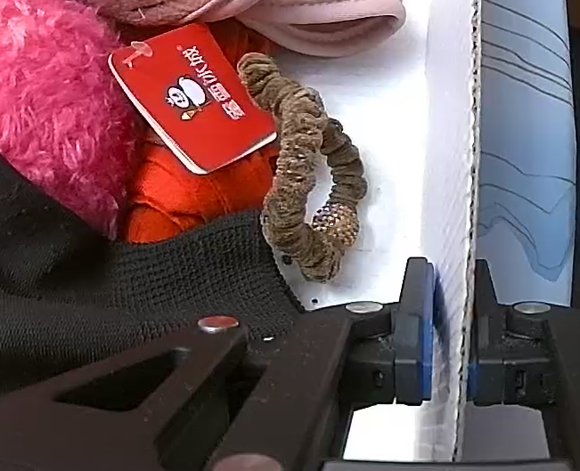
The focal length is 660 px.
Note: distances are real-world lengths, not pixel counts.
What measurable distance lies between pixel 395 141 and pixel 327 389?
16.7cm

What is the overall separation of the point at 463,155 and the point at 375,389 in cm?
4.5

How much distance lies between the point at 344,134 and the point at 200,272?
2.68 inches

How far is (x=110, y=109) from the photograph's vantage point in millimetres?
181

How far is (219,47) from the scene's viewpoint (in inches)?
8.66

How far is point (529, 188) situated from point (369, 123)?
0.062 m

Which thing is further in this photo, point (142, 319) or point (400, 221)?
point (400, 221)

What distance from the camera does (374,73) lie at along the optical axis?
24.3 cm

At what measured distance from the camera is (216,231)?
7.59 inches

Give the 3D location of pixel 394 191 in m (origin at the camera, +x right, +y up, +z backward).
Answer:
(0.036, 0.015, -0.228)

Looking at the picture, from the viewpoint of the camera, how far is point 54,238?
0.173 meters

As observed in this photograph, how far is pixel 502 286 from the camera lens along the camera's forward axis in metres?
0.215

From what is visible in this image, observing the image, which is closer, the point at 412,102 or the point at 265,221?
the point at 265,221

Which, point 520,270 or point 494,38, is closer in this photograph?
point 520,270

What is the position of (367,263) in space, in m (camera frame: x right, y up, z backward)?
(0.025, -0.009, -0.221)

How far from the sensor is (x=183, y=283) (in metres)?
0.194

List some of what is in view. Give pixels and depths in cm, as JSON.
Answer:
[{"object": "pink plush toy", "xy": [13, 84], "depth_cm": 16.5}, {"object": "brown scrunchie", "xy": [307, 182], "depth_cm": 17.8}]

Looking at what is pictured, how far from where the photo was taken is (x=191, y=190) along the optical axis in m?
0.190
